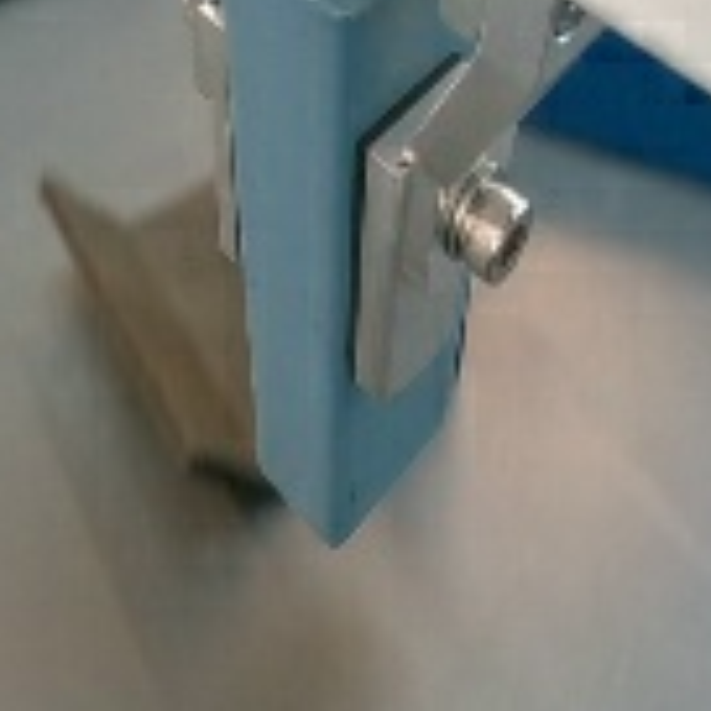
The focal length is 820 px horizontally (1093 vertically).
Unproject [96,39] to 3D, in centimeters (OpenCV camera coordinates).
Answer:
(-13.3, -12.1, 41.7)

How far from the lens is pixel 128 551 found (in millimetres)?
256

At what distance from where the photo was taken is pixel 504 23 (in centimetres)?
10.1

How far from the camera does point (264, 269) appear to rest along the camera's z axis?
5.65 inches

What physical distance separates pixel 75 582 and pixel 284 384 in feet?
0.423

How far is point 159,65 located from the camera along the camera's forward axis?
1.324 feet

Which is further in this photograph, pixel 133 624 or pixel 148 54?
pixel 148 54

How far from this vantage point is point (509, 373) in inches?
11.71

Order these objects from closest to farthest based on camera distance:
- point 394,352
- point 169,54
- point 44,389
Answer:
point 394,352 < point 44,389 < point 169,54

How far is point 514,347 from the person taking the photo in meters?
0.304

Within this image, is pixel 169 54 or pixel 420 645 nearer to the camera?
pixel 420 645

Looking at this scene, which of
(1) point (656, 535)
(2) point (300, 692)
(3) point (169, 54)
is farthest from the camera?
(3) point (169, 54)

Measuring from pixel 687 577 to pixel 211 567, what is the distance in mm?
147

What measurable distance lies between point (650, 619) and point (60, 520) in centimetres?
18.7

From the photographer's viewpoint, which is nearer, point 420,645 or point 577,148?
point 420,645

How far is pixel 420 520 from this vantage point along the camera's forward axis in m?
0.264

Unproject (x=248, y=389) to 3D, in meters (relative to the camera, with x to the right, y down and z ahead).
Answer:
(-0.038, 0.009, 0.285)

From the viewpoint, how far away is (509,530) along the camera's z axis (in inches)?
10.31

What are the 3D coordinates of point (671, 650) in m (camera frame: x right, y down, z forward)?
(0.092, 0.065, 0.240)

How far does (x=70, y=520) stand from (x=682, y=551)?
0.643ft

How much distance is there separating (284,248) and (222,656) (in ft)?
0.432

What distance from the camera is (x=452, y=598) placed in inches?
9.78

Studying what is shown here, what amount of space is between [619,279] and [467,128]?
0.744 feet
